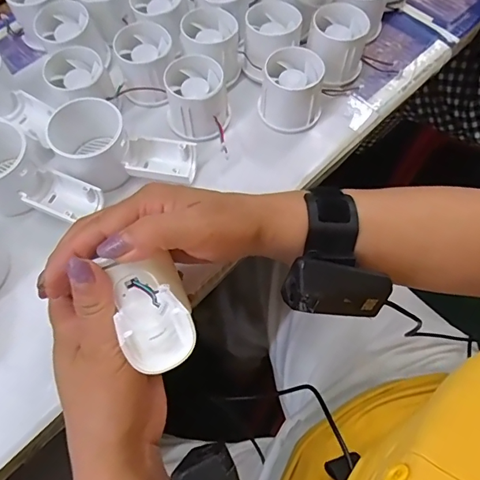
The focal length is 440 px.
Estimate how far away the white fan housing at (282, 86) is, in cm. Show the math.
Opposite edges: (291, 45), (291, 132)
Actual size ≈ 7.8 cm
Size in the image = 132 − 45 = 87 px
Depth = focal length × actual size ÷ size in the image = 440 × 7.8 ÷ 87 = 39.4 cm
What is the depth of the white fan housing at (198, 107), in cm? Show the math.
Opposite edges: (196, 54), (196, 141)
Actual size ≈ 7.7 cm
Size in the image = 141 − 54 = 87 px
Depth = focal length × actual size ÷ size in the image = 440 × 7.7 ÷ 87 = 38.9 cm
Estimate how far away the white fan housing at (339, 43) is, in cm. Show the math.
Opposite edges: (338, 2), (338, 86)
Actual size ≈ 7.9 cm
Size in the image = 86 − 2 = 84 px
Depth = focal length × actual size ÷ size in the image = 440 × 7.9 ÷ 84 = 41.4 cm
